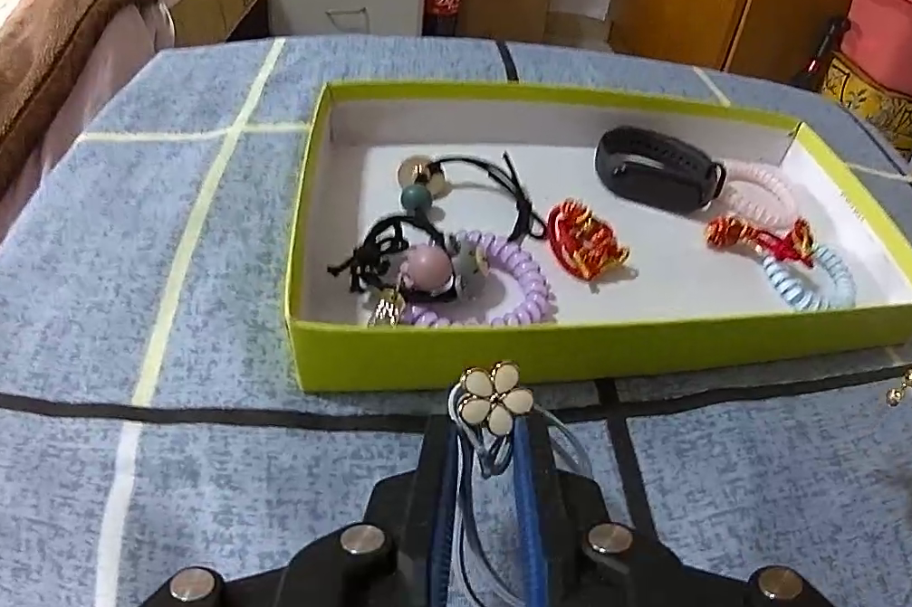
State whether the pink bin at (x=906, y=42) lies to the right or left of the flower as seen in the image.
Answer: right
Tell me whether the pink bin at (x=906, y=42) has to head closer to the camera or farther from the camera to reach the flower.
Answer: closer
Does the flower span less than 3cm in width? Yes or no?
Answer: yes
To drag the pink bin at (x=906, y=42) across to the flower, does it go up or down in the image?
Answer: down
